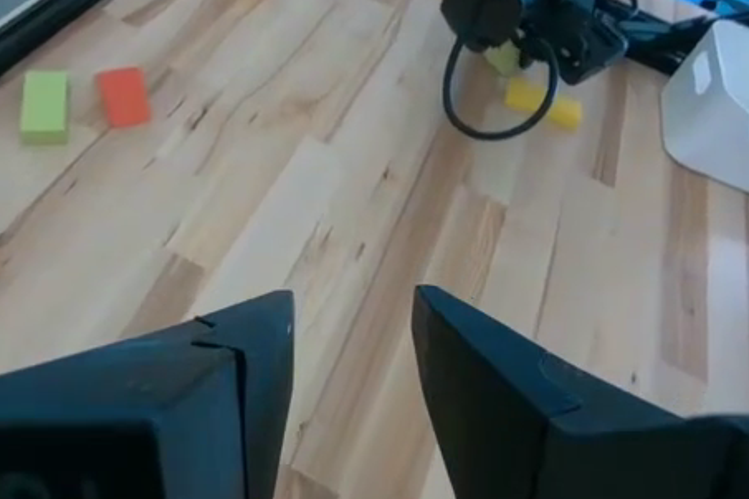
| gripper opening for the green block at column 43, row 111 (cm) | 3.1 |
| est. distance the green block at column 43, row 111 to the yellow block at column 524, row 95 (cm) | 42.5 |
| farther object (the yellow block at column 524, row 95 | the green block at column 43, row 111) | yellow block |
